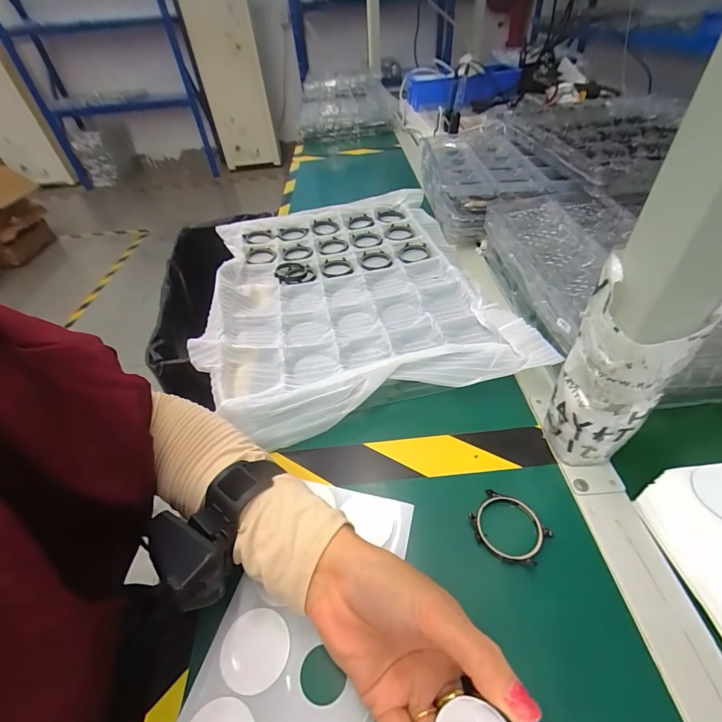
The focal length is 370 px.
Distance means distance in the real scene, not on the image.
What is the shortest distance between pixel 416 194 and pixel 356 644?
639 mm

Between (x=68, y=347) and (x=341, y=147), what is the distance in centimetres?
104.8

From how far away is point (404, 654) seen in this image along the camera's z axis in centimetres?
20.5

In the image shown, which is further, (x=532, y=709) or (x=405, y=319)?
(x=405, y=319)

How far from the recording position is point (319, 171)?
1168 mm

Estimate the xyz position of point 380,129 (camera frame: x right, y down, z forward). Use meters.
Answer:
(0.055, -0.652, 1.030)

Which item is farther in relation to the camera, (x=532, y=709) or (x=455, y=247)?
(x=455, y=247)

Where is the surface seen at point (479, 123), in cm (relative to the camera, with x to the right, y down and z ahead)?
(27.8, -55.8, 86.2)

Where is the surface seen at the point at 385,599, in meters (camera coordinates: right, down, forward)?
(0.012, 0.123, 0.189)

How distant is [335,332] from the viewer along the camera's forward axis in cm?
43.3

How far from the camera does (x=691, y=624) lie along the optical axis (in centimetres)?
22.5

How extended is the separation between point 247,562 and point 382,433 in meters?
0.16

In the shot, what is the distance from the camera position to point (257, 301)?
48.6 cm

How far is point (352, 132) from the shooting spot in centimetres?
106.5

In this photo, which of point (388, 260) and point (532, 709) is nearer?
point (532, 709)

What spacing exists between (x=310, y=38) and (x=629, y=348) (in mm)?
2552

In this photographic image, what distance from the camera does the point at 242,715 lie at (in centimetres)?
21.2

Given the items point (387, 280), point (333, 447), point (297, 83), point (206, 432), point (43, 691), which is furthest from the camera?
point (297, 83)

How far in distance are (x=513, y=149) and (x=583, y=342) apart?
0.55 metres

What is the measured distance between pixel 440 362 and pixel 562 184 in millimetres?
341

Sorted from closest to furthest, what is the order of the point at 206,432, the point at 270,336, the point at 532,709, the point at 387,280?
the point at 532,709, the point at 206,432, the point at 270,336, the point at 387,280

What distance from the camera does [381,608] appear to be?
0.19 meters

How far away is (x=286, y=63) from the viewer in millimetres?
1998
